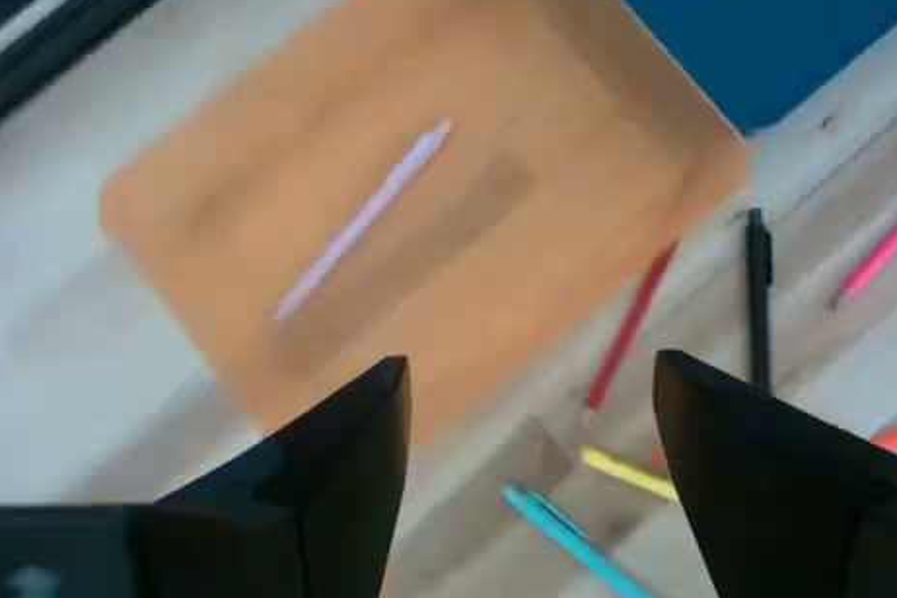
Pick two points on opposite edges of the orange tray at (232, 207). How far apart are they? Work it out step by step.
True span ≈ 30.6 cm
Opposite edges: (209, 363), (632, 14)
Span in pixels = sqrt((632 - 209)^2 + (363 - 14)^2) = 548 px
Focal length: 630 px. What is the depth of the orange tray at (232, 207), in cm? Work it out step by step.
Distance from the camera = focal length * true span / span in pixels = 630 * 30.6 / 548 = 35.2 cm
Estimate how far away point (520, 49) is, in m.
0.354
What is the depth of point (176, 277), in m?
0.346
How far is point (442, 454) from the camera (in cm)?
34.1
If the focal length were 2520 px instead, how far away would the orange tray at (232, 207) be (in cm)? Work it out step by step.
Distance from the camera = focal length * true span / span in pixels = 2520 * 30.6 / 548 = 140.7 cm
